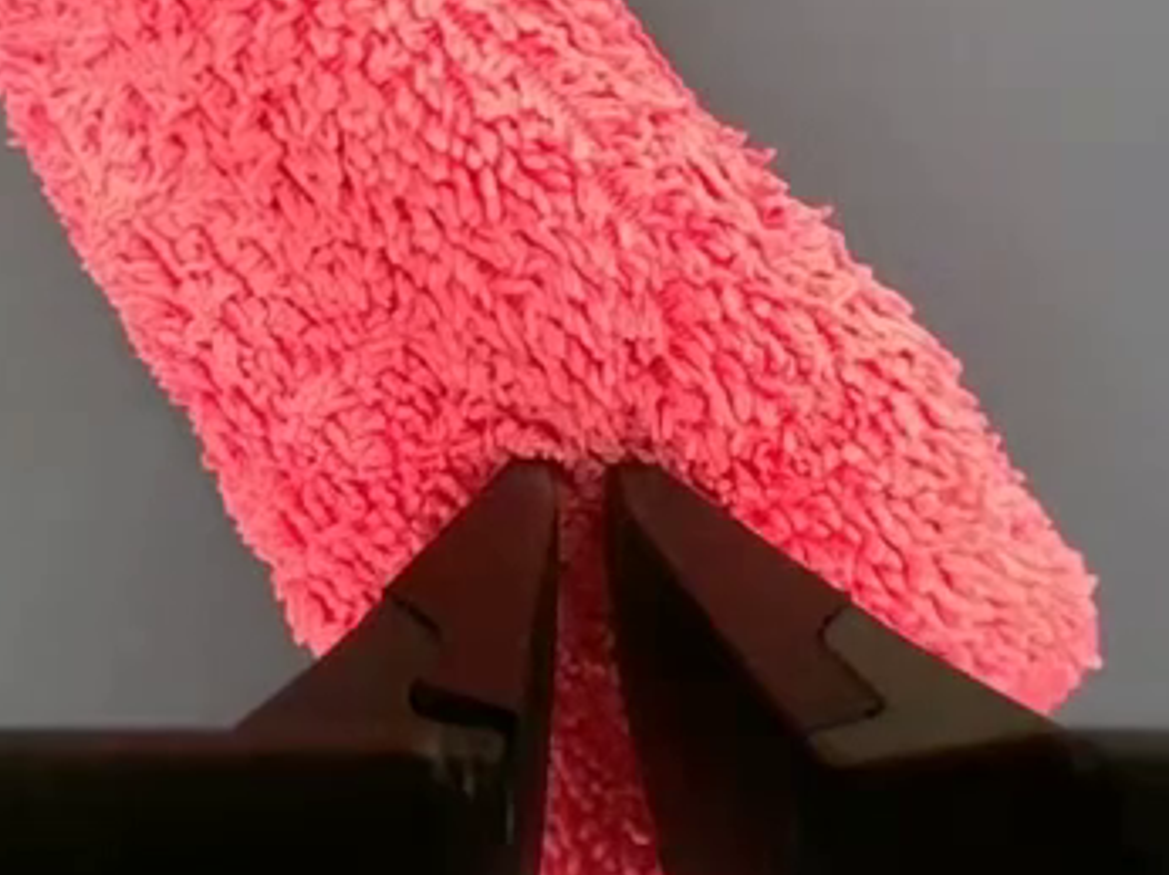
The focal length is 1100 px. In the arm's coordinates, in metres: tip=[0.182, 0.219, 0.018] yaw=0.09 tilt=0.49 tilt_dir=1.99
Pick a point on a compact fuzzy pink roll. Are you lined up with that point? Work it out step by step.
Compact fuzzy pink roll: at (467, 217)
Spot straight below the gripper: (597, 489)
Error right in the picture ≈ -0.010 m
Error up in the picture ≈ 0.029 m
Picture right, in the arm's axes = (cos(yaw), sin(yaw)) = (cos(0.09), sin(0.09)) = (0.996, 0.090)
Picture up, in the arm's axes = (-sin(yaw), cos(yaw)) = (-0.090, 0.996)
Move = error right * picture right + error up * picture up = -0.010 * (0.996, 0.090) + 0.029 * (-0.090, 0.996) = (-0.013, 0.028) m
Target = tip + move = (0.182, 0.219) + (-0.013, 0.028) = (0.169, 0.247) m
Distance to move = sqrt((-0.013)^2 + 0.028^2) = 0.031 m
Lined up (within 0.02 m)? 0.031 >= 0.02, so no
